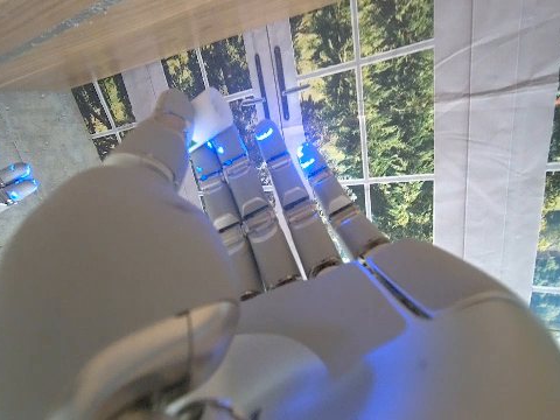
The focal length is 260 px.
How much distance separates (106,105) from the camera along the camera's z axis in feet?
2.43

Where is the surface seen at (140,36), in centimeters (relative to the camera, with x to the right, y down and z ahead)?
(-23.1, -26.3, 43.6)

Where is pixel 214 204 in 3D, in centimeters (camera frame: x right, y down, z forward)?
(-3.4, -0.2, 13.3)

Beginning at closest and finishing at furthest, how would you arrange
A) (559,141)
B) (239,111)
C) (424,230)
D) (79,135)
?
(559,141)
(424,230)
(239,111)
(79,135)

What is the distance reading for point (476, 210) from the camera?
0.45 metres

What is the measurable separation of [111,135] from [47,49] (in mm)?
381

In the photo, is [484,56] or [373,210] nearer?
[484,56]

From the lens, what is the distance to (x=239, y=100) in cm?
56.8

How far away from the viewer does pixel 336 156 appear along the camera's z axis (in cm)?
52.4

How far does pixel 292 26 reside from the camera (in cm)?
48.0

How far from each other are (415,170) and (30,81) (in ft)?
2.73

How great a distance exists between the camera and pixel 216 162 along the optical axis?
0.14m

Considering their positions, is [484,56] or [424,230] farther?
[424,230]

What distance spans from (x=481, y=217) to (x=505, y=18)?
27.2 centimetres

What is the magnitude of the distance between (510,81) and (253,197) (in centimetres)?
46.2

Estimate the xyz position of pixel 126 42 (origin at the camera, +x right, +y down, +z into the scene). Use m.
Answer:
(-0.264, -0.264, 0.453)

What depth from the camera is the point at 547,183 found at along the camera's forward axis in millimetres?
403

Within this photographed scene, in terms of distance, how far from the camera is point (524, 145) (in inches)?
15.78

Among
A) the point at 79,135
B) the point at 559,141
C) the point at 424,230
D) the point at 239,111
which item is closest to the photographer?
the point at 559,141

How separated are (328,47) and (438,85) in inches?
7.52

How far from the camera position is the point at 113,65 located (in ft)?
1.89

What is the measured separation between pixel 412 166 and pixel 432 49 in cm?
16.8

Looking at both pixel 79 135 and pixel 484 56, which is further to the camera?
pixel 79 135
